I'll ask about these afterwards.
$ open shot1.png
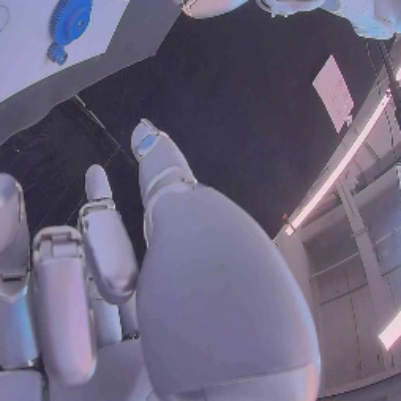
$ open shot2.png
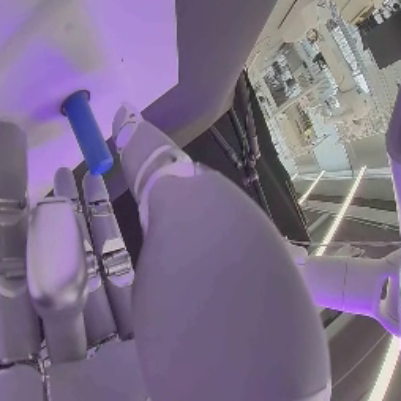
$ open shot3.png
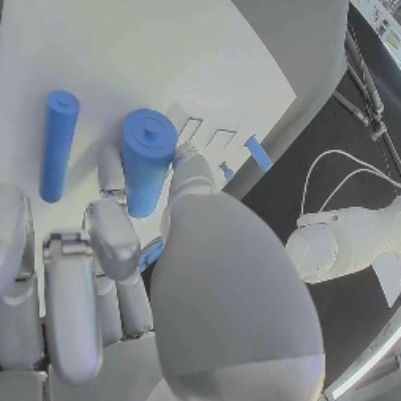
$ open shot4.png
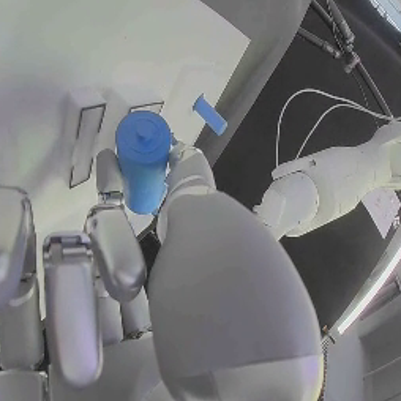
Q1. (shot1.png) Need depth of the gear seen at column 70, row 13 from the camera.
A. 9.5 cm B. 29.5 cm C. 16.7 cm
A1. C. 16.7 cm

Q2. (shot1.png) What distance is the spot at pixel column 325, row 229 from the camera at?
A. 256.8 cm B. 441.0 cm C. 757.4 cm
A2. A. 256.8 cm

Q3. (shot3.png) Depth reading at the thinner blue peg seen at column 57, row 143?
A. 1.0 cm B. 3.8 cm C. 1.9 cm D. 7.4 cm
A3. D. 7.4 cm

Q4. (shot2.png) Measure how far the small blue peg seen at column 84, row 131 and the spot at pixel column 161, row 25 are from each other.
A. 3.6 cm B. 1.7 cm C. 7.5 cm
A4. C. 7.5 cm

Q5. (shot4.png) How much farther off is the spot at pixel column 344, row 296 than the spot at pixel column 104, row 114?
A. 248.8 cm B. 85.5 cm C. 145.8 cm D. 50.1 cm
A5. B. 85.5 cm

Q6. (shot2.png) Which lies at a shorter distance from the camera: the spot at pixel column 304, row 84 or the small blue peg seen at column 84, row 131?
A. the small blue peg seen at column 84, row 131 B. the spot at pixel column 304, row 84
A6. A. the small blue peg seen at column 84, row 131

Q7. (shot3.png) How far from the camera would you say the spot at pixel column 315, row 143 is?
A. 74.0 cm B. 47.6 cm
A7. A. 74.0 cm

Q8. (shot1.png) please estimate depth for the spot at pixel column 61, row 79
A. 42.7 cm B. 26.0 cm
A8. B. 26.0 cm

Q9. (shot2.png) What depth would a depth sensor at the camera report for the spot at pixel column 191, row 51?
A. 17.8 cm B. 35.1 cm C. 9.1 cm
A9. A. 17.8 cm

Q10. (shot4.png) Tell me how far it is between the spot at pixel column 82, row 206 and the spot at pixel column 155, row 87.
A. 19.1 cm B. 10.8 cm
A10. B. 10.8 cm

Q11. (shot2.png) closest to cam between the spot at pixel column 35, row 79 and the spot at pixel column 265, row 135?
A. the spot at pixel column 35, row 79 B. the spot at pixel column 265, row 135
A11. A. the spot at pixel column 35, row 79

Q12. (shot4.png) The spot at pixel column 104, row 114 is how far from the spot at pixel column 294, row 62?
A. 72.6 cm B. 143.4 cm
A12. A. 72.6 cm

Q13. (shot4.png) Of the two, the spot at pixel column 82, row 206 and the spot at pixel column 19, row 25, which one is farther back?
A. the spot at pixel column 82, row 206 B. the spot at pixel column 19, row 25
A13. A. the spot at pixel column 82, row 206

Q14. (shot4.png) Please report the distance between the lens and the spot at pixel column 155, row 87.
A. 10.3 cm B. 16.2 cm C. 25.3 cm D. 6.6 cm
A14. B. 16.2 cm

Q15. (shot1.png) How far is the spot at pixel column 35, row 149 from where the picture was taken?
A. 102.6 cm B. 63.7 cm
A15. B. 63.7 cm

